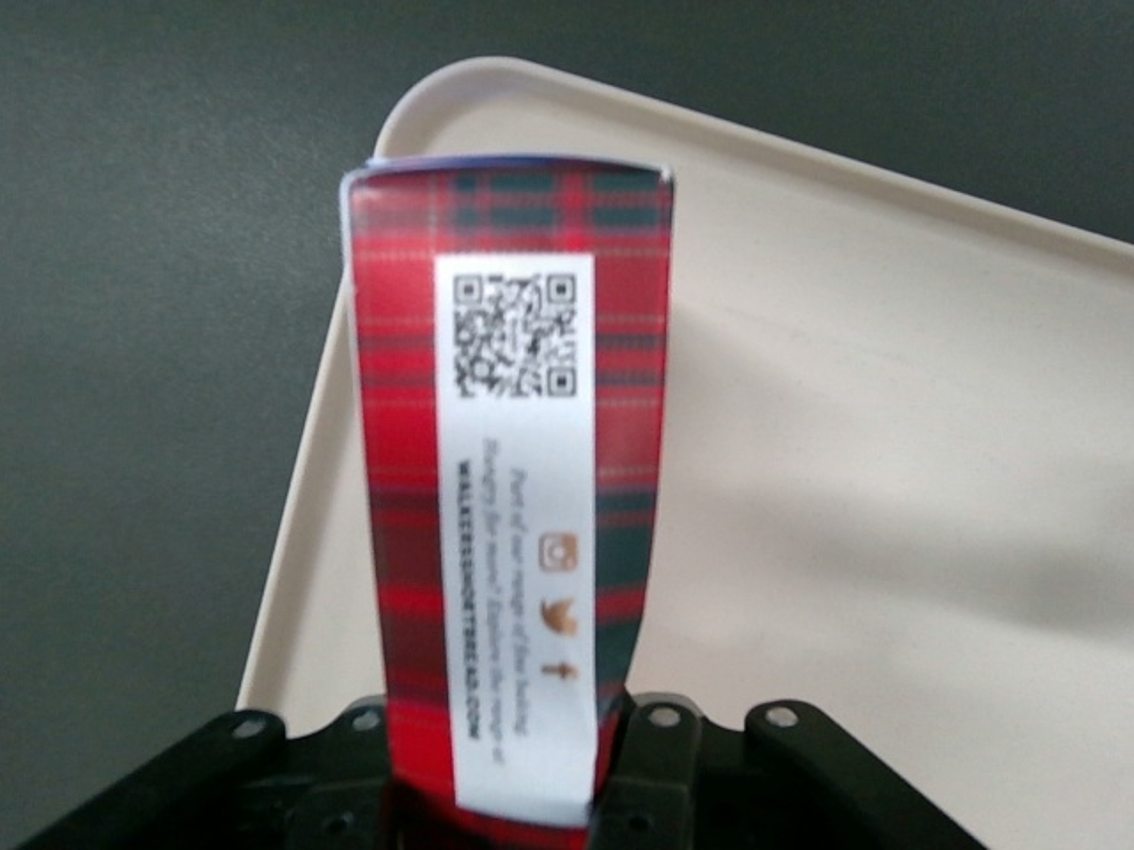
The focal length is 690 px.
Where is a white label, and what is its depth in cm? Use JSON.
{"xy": [514, 310], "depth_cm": 8.7}
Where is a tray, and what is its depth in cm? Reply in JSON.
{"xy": [895, 530], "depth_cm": 21.4}
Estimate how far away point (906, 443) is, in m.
0.213
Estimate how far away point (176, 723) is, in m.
0.215
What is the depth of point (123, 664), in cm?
21.3
